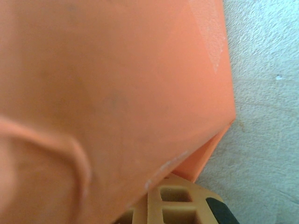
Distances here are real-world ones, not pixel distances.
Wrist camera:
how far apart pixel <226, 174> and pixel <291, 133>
28 mm.
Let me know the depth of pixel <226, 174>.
74 mm.
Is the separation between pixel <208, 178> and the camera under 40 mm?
No.
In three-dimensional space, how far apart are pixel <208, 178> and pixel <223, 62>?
49 mm.
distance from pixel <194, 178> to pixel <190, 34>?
61 mm.
